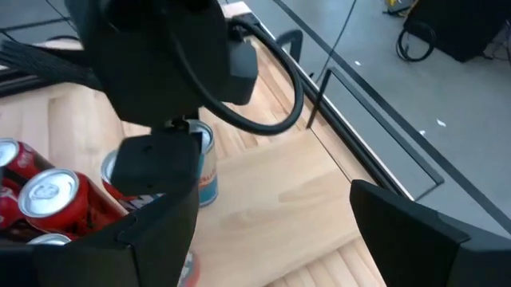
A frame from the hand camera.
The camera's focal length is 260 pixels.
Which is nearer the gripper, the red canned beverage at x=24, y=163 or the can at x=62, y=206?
My pick is the can.

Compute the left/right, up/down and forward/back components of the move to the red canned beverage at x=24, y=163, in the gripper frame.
You'd move 318 mm left, 88 mm down and 218 mm forward.

